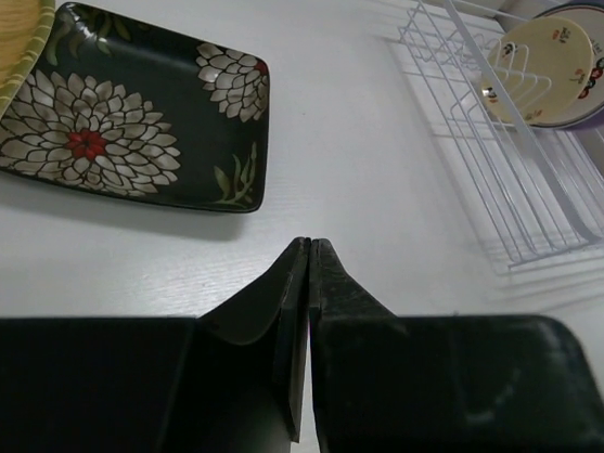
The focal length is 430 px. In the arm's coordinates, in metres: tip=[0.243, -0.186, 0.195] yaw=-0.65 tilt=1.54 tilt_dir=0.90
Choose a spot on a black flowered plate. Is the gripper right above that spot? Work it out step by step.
Black flowered plate: at (133, 111)
Going straight down, the gripper lands at: (203, 373)
Error right in the image ≈ -0.095 m
Error up in the image ≈ 0.198 m
Image right, in the arm's axes = (cos(yaw), sin(yaw)) = (cos(-0.65), sin(-0.65)) = (0.796, -0.605)
Image up, in the arm's axes = (-sin(yaw), cos(yaw)) = (0.605, 0.796)
Move = error right × image right + error up × image up = -0.095 × (0.796, -0.605) + 0.198 × (0.605, 0.796) = (0.044, 0.215) m
Goal = tip + move = (0.243, -0.186) + (0.044, 0.215) = (0.287, 0.029) m
Distance to move = √(0.044² + 0.215²) = 0.219 m
Lined up (within 0.02 m)? 0.219 ≥ 0.02, so no
